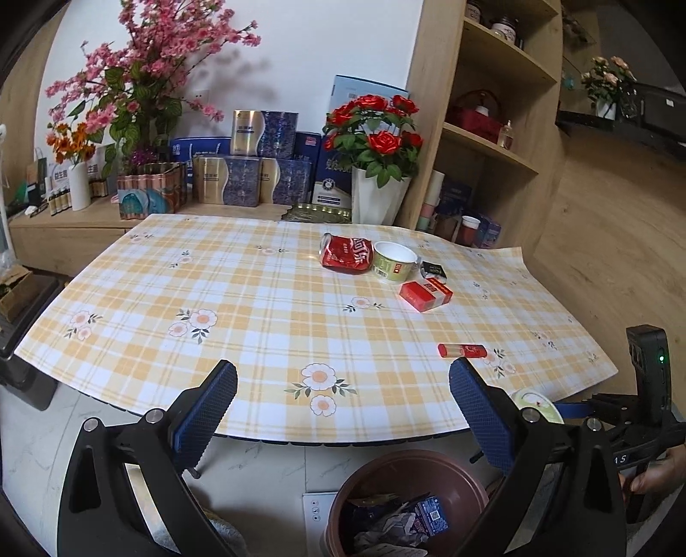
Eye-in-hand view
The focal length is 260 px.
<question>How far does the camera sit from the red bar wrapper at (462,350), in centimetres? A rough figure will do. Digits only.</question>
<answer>35</answer>
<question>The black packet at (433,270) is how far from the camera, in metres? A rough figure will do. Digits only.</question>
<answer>0.55</answer>
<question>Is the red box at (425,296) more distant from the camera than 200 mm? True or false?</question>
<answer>True</answer>
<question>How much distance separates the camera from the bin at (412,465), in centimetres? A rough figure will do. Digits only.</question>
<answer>37</answer>
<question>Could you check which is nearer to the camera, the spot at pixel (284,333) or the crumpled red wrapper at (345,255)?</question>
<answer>spot at pixel (284,333)</answer>
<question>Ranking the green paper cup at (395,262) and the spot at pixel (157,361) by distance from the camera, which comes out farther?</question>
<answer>green paper cup at (395,262)</answer>
